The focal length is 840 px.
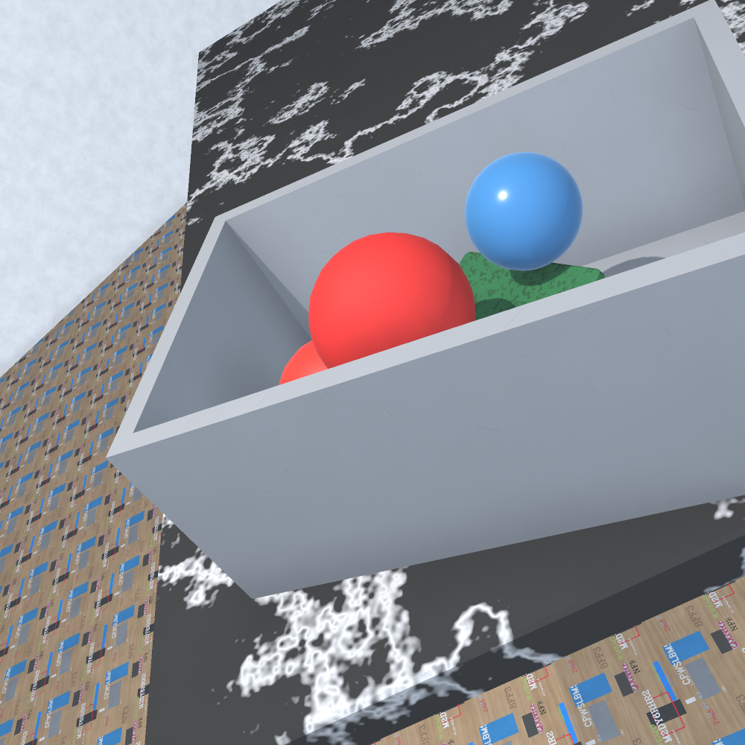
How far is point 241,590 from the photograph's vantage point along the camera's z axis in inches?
17.78

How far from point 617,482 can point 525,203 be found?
0.13 meters

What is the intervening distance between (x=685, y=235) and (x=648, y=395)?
19.8 centimetres

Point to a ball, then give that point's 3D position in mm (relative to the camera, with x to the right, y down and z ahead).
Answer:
[524, 211], at (69, -73, 380)

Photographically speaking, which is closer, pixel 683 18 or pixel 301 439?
pixel 301 439

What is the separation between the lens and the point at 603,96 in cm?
43.1

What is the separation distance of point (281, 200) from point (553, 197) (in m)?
0.18

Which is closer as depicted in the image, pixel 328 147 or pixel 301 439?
pixel 301 439

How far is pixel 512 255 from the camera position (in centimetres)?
39.3

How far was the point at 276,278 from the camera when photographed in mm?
534

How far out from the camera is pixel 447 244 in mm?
503

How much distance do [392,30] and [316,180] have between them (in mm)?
622

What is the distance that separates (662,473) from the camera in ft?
1.12

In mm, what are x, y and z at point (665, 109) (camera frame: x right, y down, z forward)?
(151, -136, 432)

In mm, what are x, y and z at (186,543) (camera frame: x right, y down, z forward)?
(-112, 103, 504)

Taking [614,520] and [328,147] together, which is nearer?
[614,520]

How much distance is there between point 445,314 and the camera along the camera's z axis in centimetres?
36.5

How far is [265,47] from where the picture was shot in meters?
1.27
